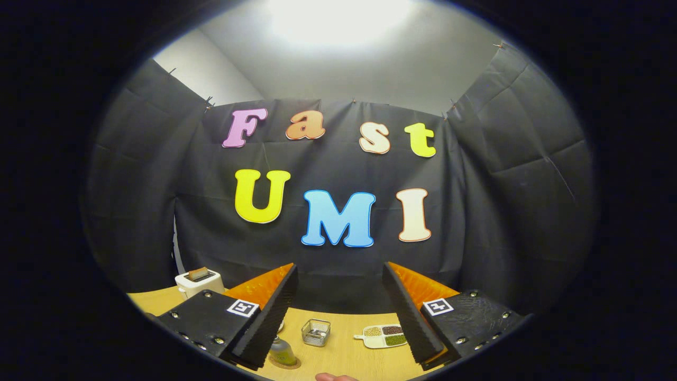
- point x=299, y=190 distance from viewpoint: 81 centimetres
- point x=312, y=84 vs point x=355, y=313 nearer: point x=355, y=313
- direct distance point x=376, y=170–point x=312, y=84: 194 centimetres
- point x=396, y=126 distance from lens: 92 centimetres
- foreground pick, point x=254, y=216 vs point x=274, y=123: point x=254, y=216
- camera depth of point x=376, y=170: 84 centimetres
- range point x=254, y=216 to point x=299, y=190: 27 centimetres
